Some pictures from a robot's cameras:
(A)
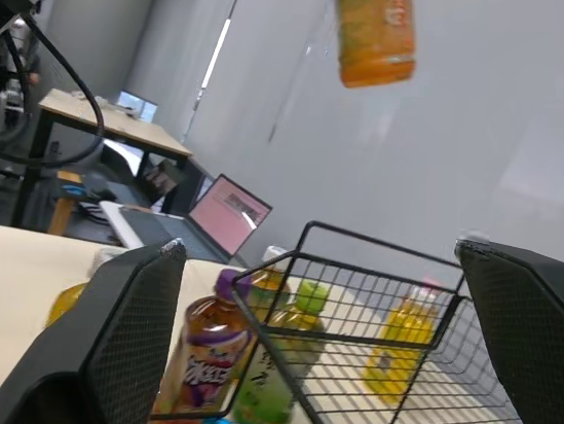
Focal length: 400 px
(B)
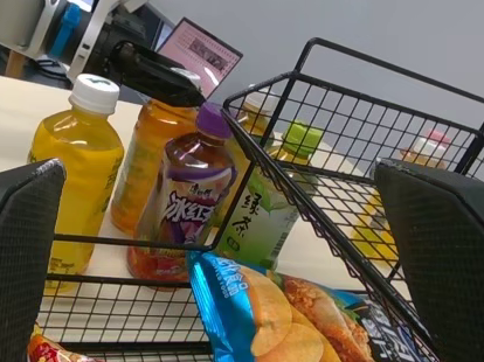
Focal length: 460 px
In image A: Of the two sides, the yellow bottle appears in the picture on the right.
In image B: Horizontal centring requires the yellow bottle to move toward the right.
